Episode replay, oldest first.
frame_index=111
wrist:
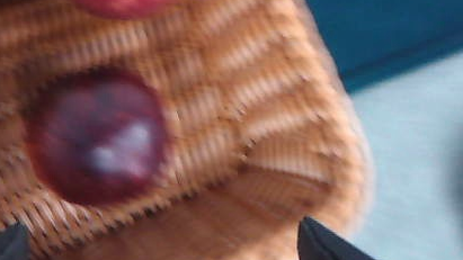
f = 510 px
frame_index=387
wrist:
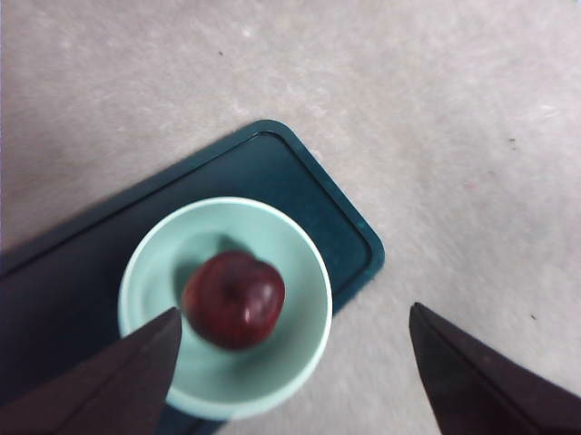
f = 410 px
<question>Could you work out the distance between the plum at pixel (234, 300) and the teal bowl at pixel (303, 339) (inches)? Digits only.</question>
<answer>2.1</answer>
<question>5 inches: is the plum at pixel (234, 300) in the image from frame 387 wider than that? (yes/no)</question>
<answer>no</answer>
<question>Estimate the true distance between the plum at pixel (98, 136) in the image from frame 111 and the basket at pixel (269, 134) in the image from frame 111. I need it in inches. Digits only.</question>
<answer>3.8</answer>
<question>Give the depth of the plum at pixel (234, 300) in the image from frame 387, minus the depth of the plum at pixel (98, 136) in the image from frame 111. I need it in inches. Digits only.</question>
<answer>1.9</answer>
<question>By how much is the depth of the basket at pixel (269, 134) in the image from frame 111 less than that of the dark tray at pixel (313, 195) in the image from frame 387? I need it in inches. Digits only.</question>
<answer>3.9</answer>
